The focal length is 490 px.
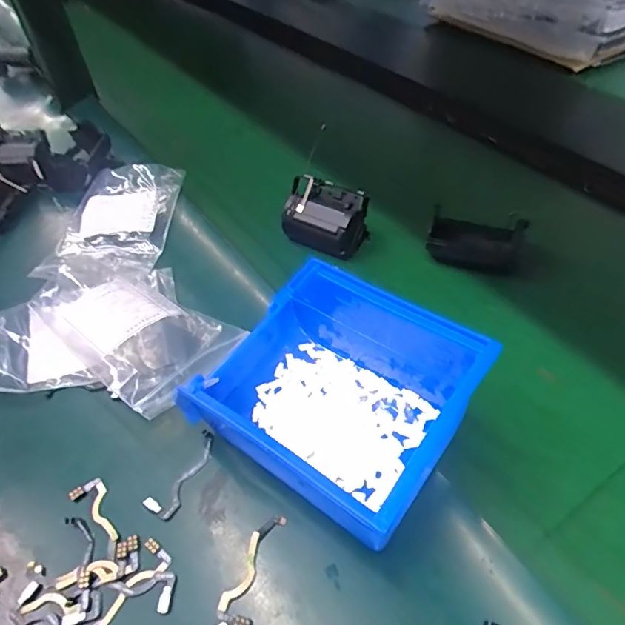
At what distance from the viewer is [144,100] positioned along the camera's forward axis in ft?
1.840

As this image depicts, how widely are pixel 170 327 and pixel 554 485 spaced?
10.37 inches

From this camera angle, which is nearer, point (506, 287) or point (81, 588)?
point (81, 588)

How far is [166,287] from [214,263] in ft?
0.140

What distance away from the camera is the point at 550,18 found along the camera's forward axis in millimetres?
652

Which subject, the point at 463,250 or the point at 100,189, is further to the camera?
the point at 100,189

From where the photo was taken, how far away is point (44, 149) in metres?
0.503

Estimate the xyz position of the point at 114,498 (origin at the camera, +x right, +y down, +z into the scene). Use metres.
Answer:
(-0.113, 0.106, 0.278)

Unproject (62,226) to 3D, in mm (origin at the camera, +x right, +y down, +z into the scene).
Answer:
(-238, -82, 466)

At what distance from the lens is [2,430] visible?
1.061 feet

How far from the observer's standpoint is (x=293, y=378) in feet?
1.029

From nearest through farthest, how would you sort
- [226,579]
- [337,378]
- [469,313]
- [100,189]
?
[226,579] < [337,378] < [469,313] < [100,189]

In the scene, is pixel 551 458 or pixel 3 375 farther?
pixel 3 375

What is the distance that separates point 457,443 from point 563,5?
627 mm

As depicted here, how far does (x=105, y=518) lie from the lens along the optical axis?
270 millimetres

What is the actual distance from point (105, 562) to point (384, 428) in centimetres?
16.5

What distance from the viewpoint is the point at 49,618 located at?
0.241 m

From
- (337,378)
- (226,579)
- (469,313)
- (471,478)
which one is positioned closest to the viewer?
(226,579)

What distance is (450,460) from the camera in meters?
0.273

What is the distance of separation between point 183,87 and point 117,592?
56.9cm

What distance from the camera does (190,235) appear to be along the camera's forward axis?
0.426 m

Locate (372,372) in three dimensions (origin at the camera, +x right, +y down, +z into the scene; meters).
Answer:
(0.038, 0.038, 0.309)

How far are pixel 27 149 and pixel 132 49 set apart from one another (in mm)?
320
